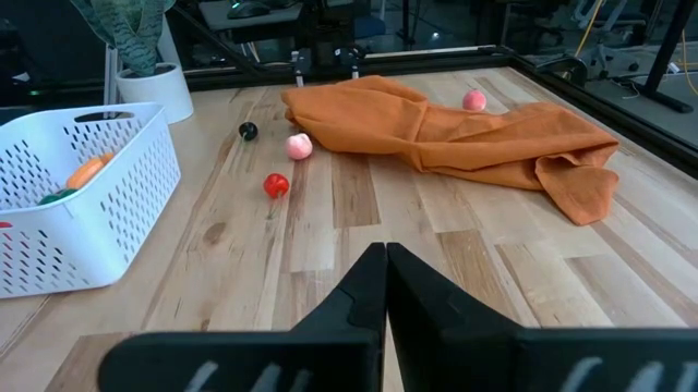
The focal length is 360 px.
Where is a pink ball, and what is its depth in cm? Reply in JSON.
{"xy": [299, 145], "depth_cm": 42.6}
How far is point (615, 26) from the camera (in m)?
3.602
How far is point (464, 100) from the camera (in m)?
0.529
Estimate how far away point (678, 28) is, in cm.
308.6
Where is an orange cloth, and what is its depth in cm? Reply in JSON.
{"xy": [534, 148], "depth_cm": 34.8}
